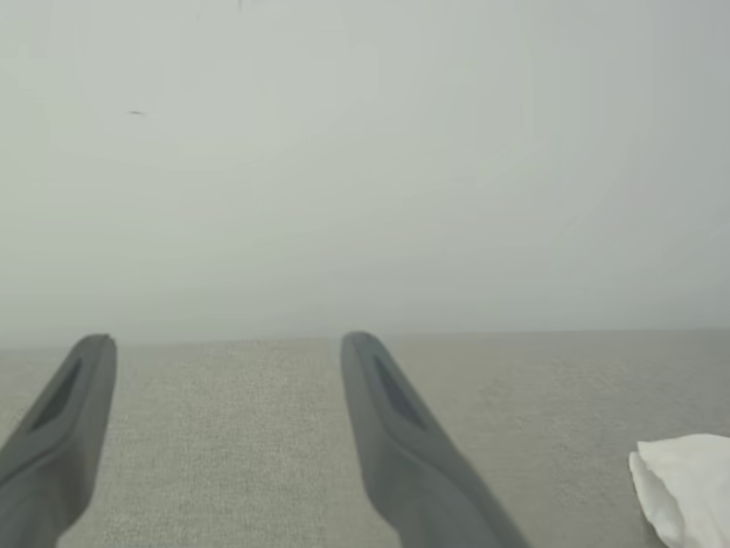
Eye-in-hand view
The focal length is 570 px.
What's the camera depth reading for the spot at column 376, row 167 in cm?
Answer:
57.4
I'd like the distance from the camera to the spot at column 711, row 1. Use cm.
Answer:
57.9
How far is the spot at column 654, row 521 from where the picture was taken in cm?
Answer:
28.9
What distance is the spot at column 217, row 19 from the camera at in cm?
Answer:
49.6
